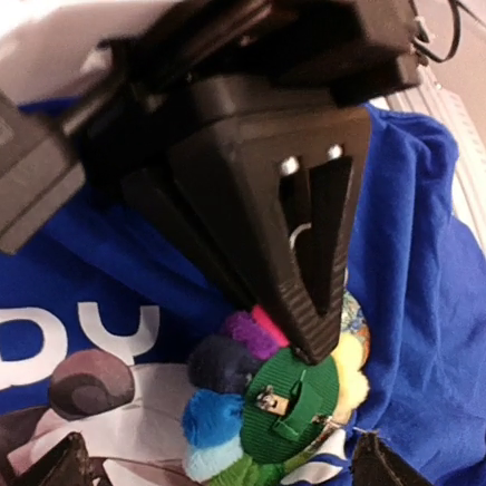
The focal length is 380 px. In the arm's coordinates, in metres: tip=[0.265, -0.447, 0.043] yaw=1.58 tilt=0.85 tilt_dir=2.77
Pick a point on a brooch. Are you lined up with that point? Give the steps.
Brooch: at (270, 415)
Going straight down, the gripper lands at: (218, 457)
Gap right in the picture ≈ 0.016 m
Gap up in the picture ≈ 0.012 m
Picture right, in the arm's axes = (cos(yaw), sin(yaw)) = (cos(1.58), sin(1.58)) = (-0.009, 1.000)
Picture up, in the arm's axes = (-sin(yaw), cos(yaw)) = (-1.000, -0.009)
Move = gap right × picture right + gap up × picture up = 0.016 × (-0.009, 1.000) + 0.012 × (-1.000, -0.009) = (-0.012, 0.016) m
Goal = tip + move = (0.265, -0.447) + (-0.012, 0.016) = (0.253, -0.431) m
Distance to move = √((-0.012)² + 0.016²) = 0.02000 m
Lined up (within 0.02 m)? 0.02000 ≥ 0.02, so no
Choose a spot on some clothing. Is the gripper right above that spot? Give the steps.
Clothing: at (435, 279)
Going straight down, the gripper lands at: (218, 457)
Gap right in the picture ≈ 0.106 m
Gap up in the picture ≈ 0.063 m
Picture right, in the arm's axes = (cos(yaw), sin(yaw)) = (cos(1.58), sin(1.58)) = (-0.009, 1.000)
Picture up, in the arm's axes = (-sin(yaw), cos(yaw)) = (-1.000, -0.009)
Move = gap right × picture right + gap up × picture up = 0.106 × (-0.009, 1.000) + 0.063 × (-1.000, -0.009) = (-0.064, 0.105) m
Goal = tip + move = (0.265, -0.447) + (-0.064, 0.105) = (0.201, -0.342) m
Distance to move = √((-0.064)² + 0.105²) = 0.123 m
Lined up (within 0.02 m)? 0.123 ≥ 0.02, so no
